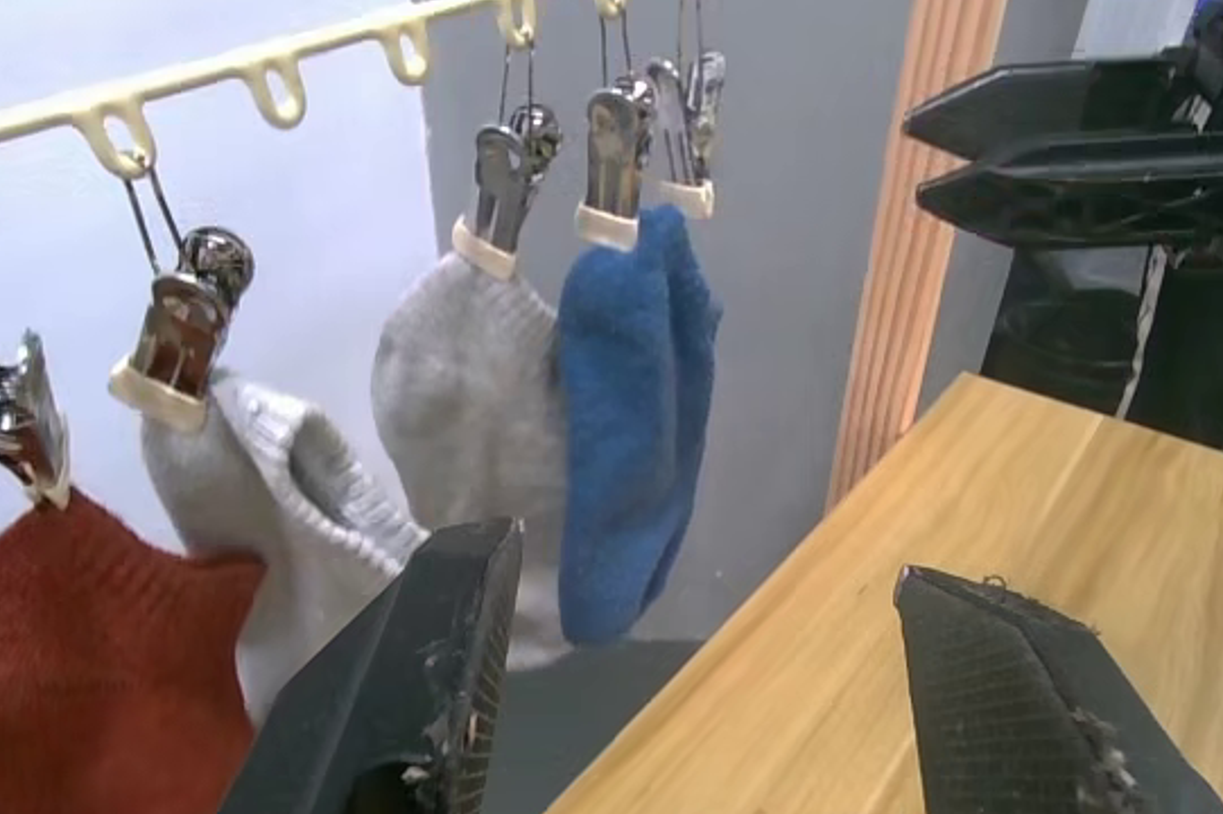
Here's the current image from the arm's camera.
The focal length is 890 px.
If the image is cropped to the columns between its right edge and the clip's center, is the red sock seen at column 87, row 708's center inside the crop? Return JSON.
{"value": "no"}
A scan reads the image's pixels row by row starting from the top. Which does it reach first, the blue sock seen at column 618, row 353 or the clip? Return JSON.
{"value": "the clip"}
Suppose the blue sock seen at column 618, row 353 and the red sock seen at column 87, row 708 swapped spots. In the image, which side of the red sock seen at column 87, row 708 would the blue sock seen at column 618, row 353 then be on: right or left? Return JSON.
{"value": "left"}
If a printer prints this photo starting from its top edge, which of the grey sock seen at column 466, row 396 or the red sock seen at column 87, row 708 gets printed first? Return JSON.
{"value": "the grey sock"}
